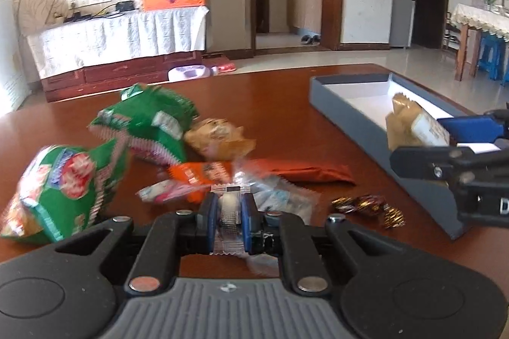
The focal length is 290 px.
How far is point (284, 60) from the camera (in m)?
2.45
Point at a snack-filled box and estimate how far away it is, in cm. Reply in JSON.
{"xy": [343, 101], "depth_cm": 33.9}
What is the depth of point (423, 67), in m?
2.56
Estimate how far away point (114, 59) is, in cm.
178.2
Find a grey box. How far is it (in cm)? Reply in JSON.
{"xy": [435, 197], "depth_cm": 20.4}
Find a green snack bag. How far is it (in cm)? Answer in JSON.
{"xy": [157, 117], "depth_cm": 27.8}
